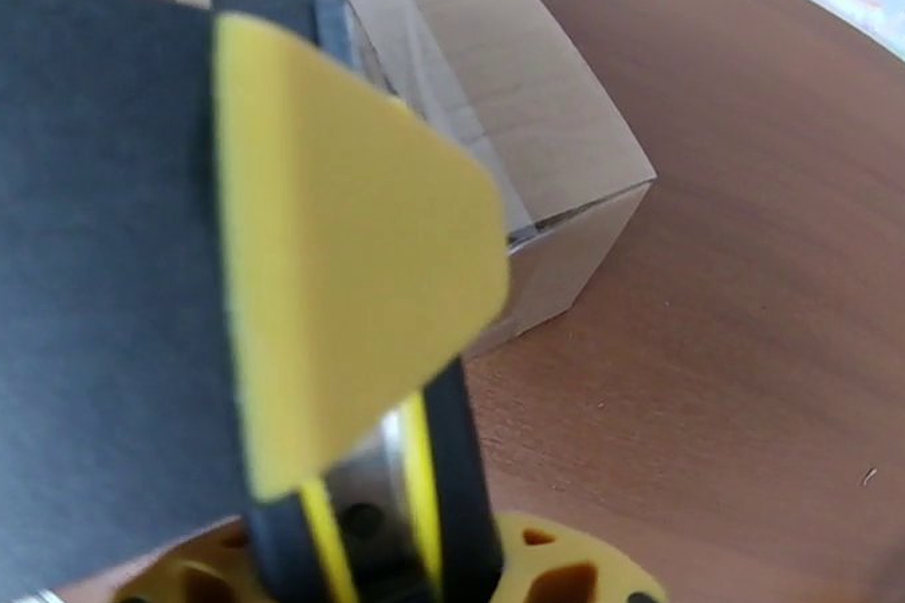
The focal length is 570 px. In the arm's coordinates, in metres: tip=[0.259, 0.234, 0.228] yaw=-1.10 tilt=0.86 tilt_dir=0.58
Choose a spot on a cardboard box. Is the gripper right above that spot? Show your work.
Cardboard box: pixel (467, 42)
Going straight down, the gripper lands at: (388, 524)
Offset right in the image ≈ 0.025 m
Offset up in the image ≈ 0.142 m
Image right, in the arm's axes = (cos(yaw), sin(yaw)) = (cos(-1.10), sin(-1.10)) = (0.454, -0.891)
Image up, in the arm's axes = (-sin(yaw), cos(yaw)) = (0.891, 0.454)
Move = offset right × image right + offset up × image up = 0.025 × (0.454, -0.891) + 0.142 × (0.891, 0.454) = (0.138, 0.042) m
Target = tip + move = (0.259, 0.234) + (0.138, 0.042) = (0.397, 0.276) m
Length of the move = √(0.138² + 0.042²) = 0.144 m
Lined up (within 0.02 m)? 0.144 ≥ 0.02, so no
